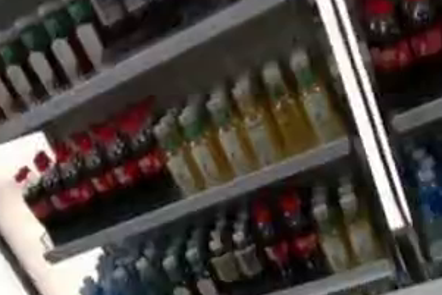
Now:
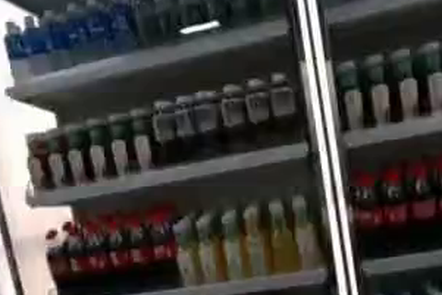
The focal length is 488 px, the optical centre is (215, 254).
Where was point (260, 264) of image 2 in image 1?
[267, 149]
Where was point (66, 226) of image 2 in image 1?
[39, 158]
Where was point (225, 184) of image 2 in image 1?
[206, 57]
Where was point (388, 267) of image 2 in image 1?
[426, 116]
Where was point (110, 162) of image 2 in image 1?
[57, 68]
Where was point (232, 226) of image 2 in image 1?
[223, 111]
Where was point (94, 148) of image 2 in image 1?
[34, 57]
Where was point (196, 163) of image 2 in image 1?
[158, 42]
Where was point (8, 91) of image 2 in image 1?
out of view
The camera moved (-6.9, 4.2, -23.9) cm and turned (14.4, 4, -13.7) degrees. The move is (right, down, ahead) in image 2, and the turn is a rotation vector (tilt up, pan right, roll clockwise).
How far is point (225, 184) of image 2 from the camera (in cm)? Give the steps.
In image 1: (206, 57)
Lens distortion: small
Without the rotation = (206, 57) rotated by (-14.4, -4, 13.7) degrees = (204, 187)
Shift in x = 204 − 225 = -21 px
Pixels from centre = 204 − 215 = -11 px
Depth = (focal length × move right − pixels from centre × move ahead) ÷ shift = (488 × (-6.9) − (-11) × (-23.9)) ÷ (-21) = (-3367.2 − 262.9) ÷ (-21) = -3630.1 ÷ (-21) = 172.9 cm
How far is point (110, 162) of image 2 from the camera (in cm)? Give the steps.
In image 1: (57, 68)
Lens distortion: small
Without the rotation = (57, 68) rotated by (-14.4, -4, 13.7) degrees = (64, 161)
Shift in x = 64 − 110 = -46 px
Pixels from centre = 64 − 215 = -151 px
Depth = (focal length × move right − pixels from centre × move ahead) ÷ shift = (488 × (-6.9) − (-151) × (-23.9)) ÷ (-46) = (-3367.2 − 3608.9) ÷ (-46) = -6976.1 ÷ (-46) = 151.7 cm
